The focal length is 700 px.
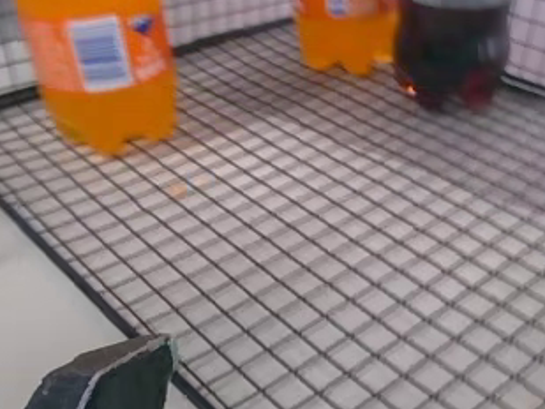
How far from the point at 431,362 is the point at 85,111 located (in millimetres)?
195

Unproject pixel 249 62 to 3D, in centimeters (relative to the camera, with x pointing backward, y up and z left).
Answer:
(-43.7, 8.4, 1.2)

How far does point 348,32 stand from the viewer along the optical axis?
1.299ft

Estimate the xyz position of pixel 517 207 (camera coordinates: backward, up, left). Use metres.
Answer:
(-0.298, -0.001, -0.107)

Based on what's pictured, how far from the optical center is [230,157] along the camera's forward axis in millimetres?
343

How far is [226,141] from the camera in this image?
1.169 ft

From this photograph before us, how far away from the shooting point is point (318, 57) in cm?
41.4

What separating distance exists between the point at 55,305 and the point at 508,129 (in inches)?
9.09

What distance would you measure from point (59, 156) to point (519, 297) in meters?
0.23

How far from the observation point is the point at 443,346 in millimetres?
233

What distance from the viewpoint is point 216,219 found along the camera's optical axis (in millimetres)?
301

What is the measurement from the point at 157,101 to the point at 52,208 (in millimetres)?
71

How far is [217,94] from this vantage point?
402mm

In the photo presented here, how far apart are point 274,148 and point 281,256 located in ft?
0.28

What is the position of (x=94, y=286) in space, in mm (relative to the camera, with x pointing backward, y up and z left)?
(-269, -31, 66)

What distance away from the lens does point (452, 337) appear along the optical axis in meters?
0.24

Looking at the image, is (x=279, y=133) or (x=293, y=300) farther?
(x=279, y=133)

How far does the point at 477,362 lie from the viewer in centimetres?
22.6

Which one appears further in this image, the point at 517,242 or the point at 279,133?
the point at 279,133

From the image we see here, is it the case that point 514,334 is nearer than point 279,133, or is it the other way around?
point 514,334

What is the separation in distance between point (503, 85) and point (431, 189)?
116 millimetres
